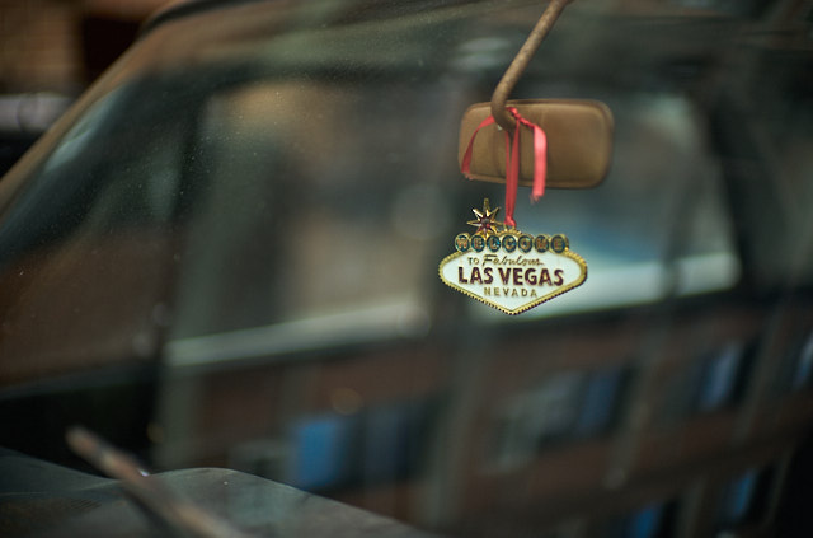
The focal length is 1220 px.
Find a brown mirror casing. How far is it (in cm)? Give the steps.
Pixel: (562, 134)
Endpoints: (459, 143), (611, 141)
Apparent span = sqrt((611 - 459)**2 + (143 - 141)**2) = 152 px
True span ~ 13.4 cm
Distance = focal length * true span / apparent span = 1220 * 13.4 / 152 = 107.6 cm
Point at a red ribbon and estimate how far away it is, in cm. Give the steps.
Pixel: (516, 160)
Endpoints: (508, 107), (515, 227)
Apparent span = sqrt((515 - 508)**2 + (227 - 107)**2) = 120 px
True span ~ 10.6 cm
Distance = focal length * true span / apparent span = 1220 * 10.6 / 120 = 107.8 cm
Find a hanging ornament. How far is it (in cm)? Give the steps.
Pixel: (507, 247)
Endpoints: (512, 110), (512, 313)
Apparent span = 313 - 110 = 203 px
True span ~ 18.0 cm
Distance = focal length * true span / apparent span = 1220 * 18.0 / 203 = 108.2 cm
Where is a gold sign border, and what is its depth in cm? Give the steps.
Pixel: (530, 304)
Endpoints: (443, 282), (586, 279)
Apparent span = sqrt((586 - 443)**2 + (282 - 279)**2) = 143 px
True span ~ 12.4 cm
Distance = focal length * true span / apparent span = 1220 * 12.4 / 143 = 105.8 cm
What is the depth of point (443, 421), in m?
1.351
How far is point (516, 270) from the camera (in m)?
1.074
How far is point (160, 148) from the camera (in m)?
1.355
